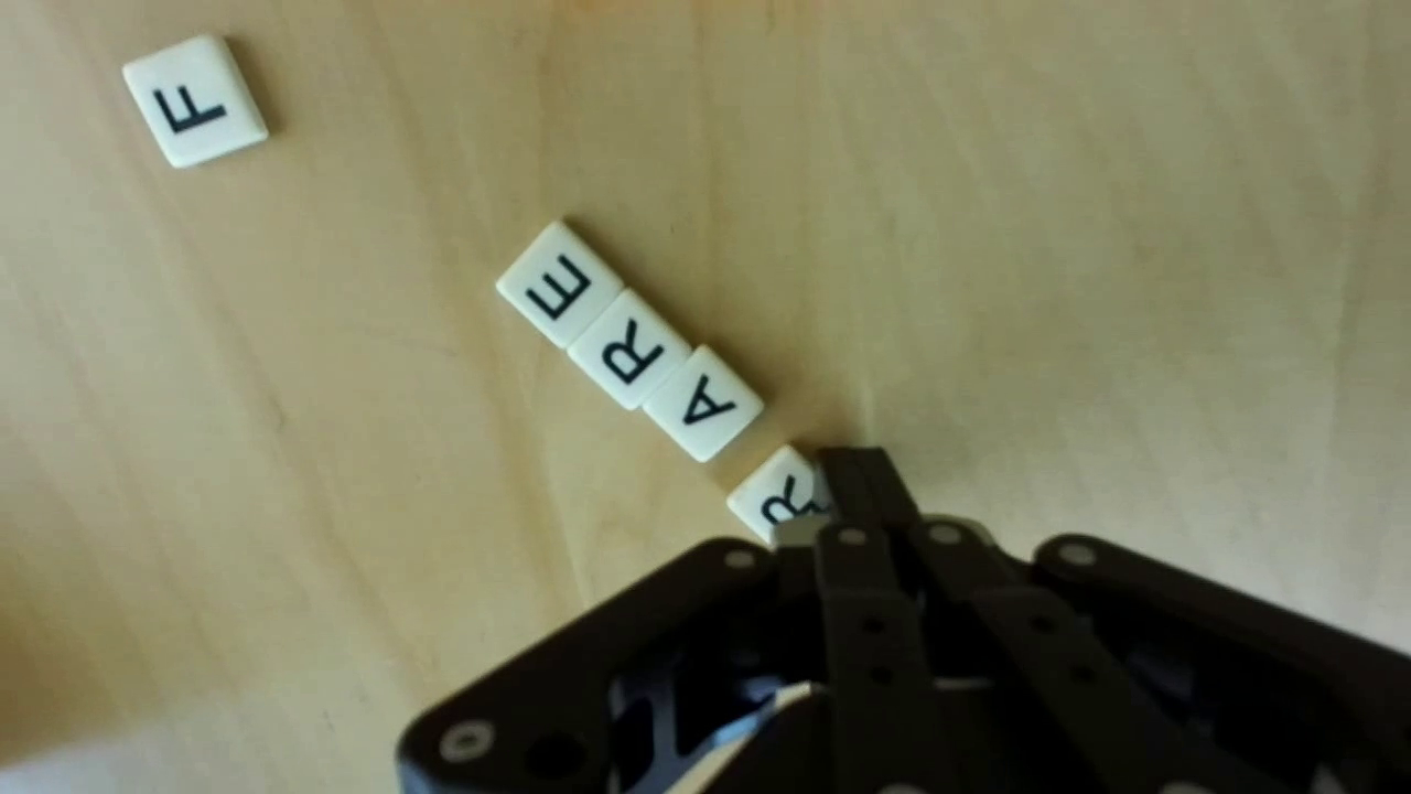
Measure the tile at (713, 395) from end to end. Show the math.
Real size ≈ 1.8 cm
Opposite edges: (673, 437), (735, 373)
Size in the image = √((735 - 673)² + (437 - 373)²) = 89 px
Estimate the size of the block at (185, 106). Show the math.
Real size ≈ 2.0 cm
Opposite edges: (148, 124), (243, 79)
Size in the image = √((243 - 148)² + (124 - 79)²) = 105 px
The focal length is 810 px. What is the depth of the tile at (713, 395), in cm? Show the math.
Distance = focal length × real size / size in the image = 810 × 1.8 / 89 = 16.4 cm
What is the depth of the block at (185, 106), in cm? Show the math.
Distance = focal length × real size / size in the image = 810 × 2.0 / 105 = 15.4 cm
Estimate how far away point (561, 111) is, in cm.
14.9
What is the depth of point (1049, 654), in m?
0.092
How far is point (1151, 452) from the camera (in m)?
0.169
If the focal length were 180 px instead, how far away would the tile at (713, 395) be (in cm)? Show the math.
Distance = focal length × real size / size in the image = 180 × 1.8 / 89 = 3.6 cm
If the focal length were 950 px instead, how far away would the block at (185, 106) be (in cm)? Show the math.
Distance = focal length × real size / size in the image = 950 × 2.0 / 105 = 18.1 cm
